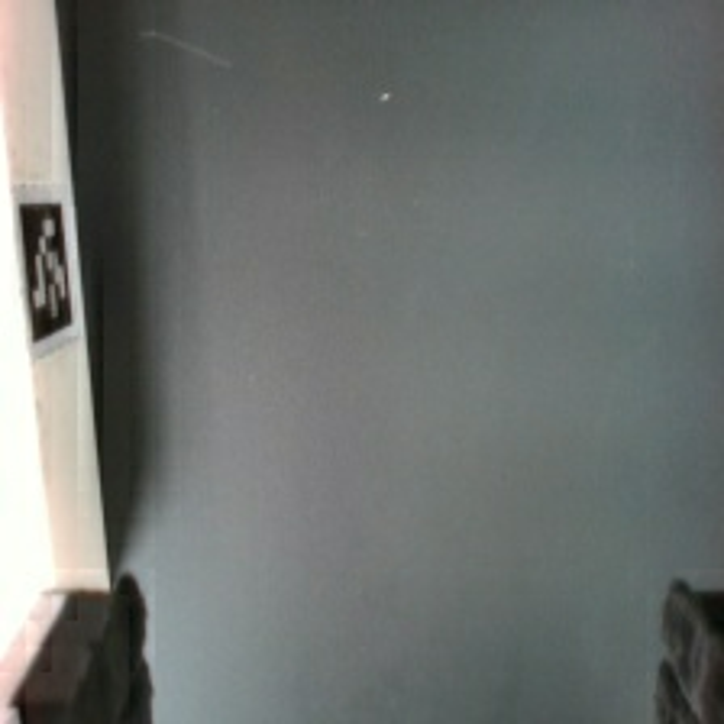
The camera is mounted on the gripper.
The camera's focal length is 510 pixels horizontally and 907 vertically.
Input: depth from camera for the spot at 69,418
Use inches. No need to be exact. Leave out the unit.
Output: 6
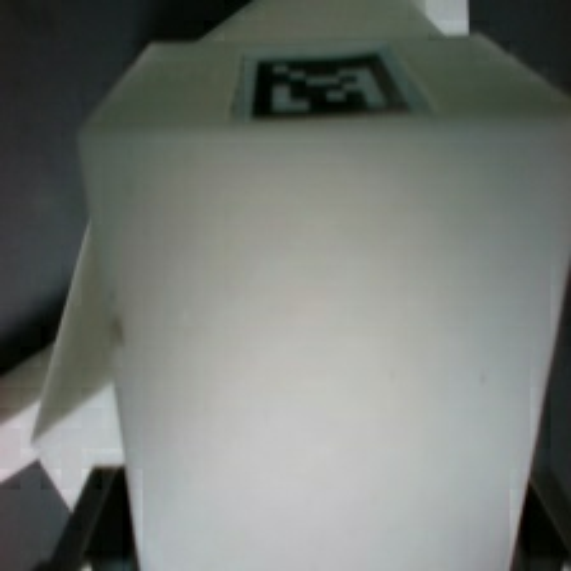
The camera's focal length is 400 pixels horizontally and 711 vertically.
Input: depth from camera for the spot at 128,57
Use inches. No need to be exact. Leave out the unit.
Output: 8
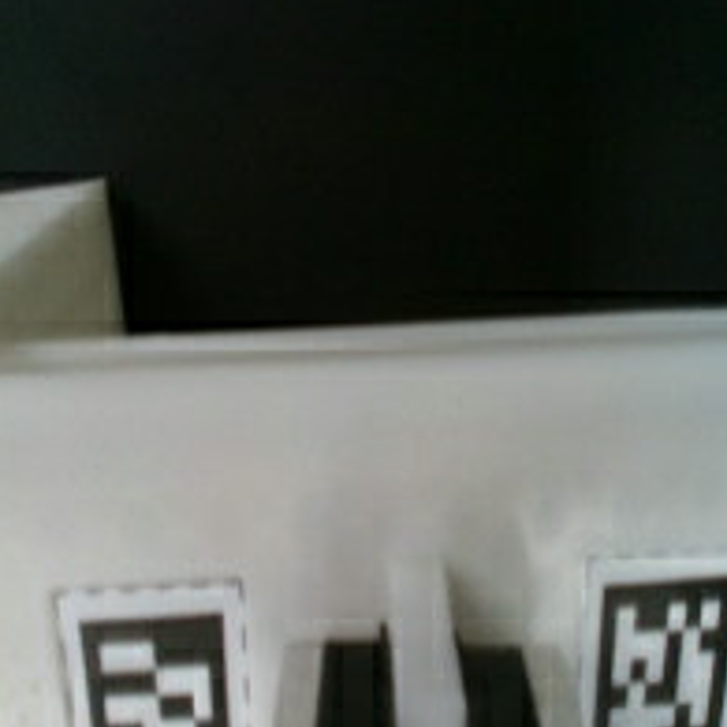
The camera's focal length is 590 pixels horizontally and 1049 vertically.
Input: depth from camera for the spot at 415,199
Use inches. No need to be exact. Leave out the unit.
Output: 5
